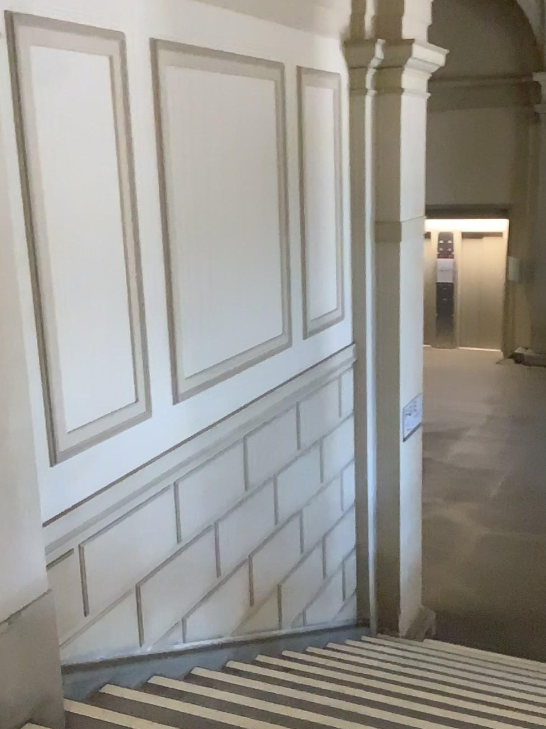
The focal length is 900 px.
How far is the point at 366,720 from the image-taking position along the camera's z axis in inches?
130

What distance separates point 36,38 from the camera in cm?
289

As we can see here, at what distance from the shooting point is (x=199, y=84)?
390 cm

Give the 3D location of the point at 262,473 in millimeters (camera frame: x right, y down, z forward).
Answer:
(-57, 577, 4730)

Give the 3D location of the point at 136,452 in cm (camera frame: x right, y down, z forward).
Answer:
(-54, 35, 360)

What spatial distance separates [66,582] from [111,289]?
3.53 ft

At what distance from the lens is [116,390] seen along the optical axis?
3451 millimetres

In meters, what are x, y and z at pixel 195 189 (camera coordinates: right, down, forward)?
(-0.34, -0.76, 3.91)

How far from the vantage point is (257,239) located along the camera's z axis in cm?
449

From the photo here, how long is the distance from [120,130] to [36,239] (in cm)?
63

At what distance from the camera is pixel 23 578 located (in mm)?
2619

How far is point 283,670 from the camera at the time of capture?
160 inches

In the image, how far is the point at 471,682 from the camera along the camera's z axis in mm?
4363

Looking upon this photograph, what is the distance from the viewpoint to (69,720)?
2792 mm

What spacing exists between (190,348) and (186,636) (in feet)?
4.31
